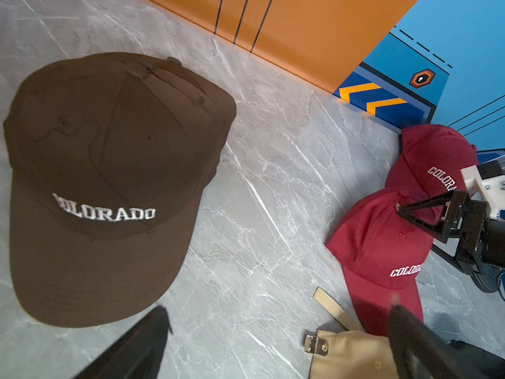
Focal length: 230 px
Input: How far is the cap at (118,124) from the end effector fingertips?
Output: About 175 mm straight-line.
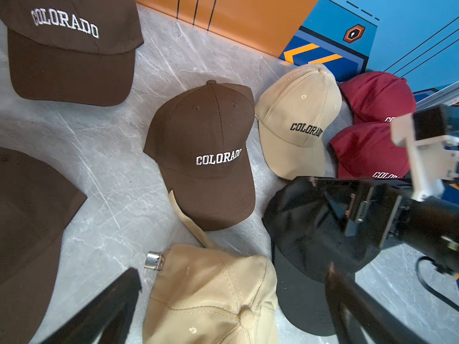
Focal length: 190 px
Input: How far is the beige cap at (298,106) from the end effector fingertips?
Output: About 348 mm straight-line.
